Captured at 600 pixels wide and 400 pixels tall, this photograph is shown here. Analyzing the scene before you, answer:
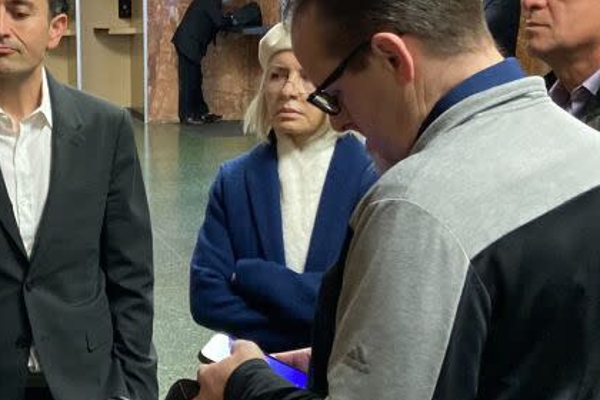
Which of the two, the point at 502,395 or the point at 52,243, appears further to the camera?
the point at 52,243

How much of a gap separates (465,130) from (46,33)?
4.22ft

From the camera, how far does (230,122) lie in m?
14.2

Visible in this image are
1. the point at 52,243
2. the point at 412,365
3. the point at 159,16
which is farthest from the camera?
the point at 159,16

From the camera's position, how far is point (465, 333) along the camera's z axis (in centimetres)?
123

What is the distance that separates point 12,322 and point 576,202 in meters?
1.30

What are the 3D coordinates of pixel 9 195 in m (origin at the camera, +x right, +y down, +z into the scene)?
(-0.58, -0.01, 2.27)

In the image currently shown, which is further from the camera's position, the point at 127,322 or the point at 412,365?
the point at 127,322

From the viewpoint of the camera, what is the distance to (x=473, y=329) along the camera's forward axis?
48.8 inches

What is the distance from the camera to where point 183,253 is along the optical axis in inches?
272

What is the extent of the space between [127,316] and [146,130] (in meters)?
10.9

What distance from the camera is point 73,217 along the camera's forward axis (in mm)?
2313

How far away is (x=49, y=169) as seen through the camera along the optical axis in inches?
91.9

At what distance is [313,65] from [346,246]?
0.22m

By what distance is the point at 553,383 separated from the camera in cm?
132

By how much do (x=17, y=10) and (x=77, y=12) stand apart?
12.6 metres

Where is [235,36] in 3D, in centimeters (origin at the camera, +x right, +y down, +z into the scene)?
(-80, -200, 1415)

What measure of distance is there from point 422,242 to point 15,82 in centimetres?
133

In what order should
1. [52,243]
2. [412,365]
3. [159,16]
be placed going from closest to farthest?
[412,365], [52,243], [159,16]

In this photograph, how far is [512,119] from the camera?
1331mm

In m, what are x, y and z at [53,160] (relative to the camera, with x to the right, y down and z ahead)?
(-0.50, -0.08, 2.31)

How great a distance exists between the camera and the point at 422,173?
49.6 inches

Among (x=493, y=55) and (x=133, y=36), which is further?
(x=133, y=36)
